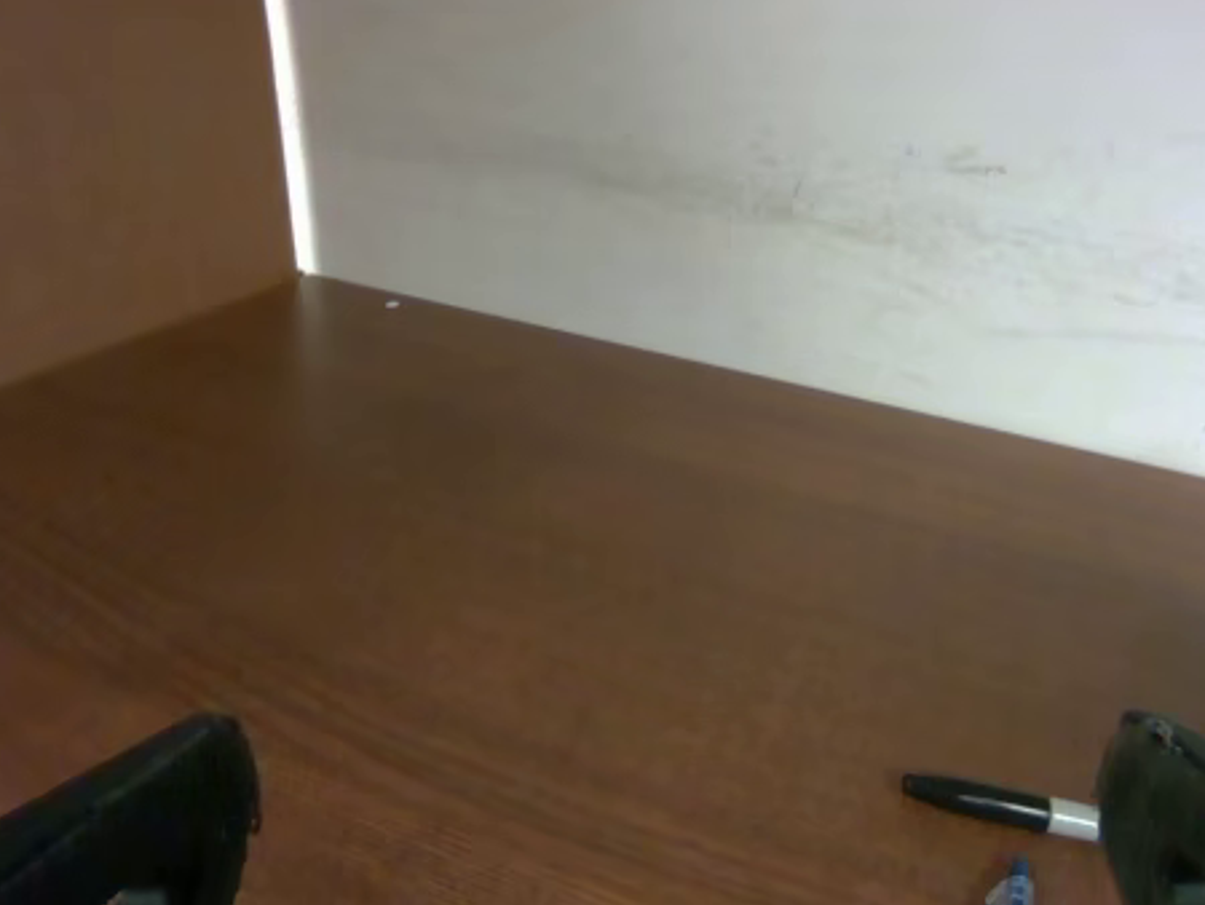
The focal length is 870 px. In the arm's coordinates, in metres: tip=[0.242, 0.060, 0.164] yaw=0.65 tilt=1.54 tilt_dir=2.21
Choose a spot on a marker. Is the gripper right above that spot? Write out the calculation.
Marker: pixel (1026, 809)
Spot straight below the gripper: below the image
Error right in the image ≈ 0.141 m
Error up in the image ≈ 0.143 m
Image right, in the arm's axes = (cos(yaw), sin(yaw)) = (cos(0.65), sin(0.65)) = (0.796, 0.605)
Image up, in the arm's axes = (-sin(yaw), cos(yaw)) = (-0.605, 0.796)
Move = error right · image right + error up · image up = 0.141 · (0.796, 0.605) + 0.143 · (-0.605, 0.796) = (0.026, 0.199) m
New position = tip + move = (0.242, 0.060) + (0.026, 0.199) = (0.268, 0.259) m
Distance to move = √(0.026² + 0.199²) = 0.201 m
Lined up (within 0.02 m)? 0.201 ≥ 0.02, so no
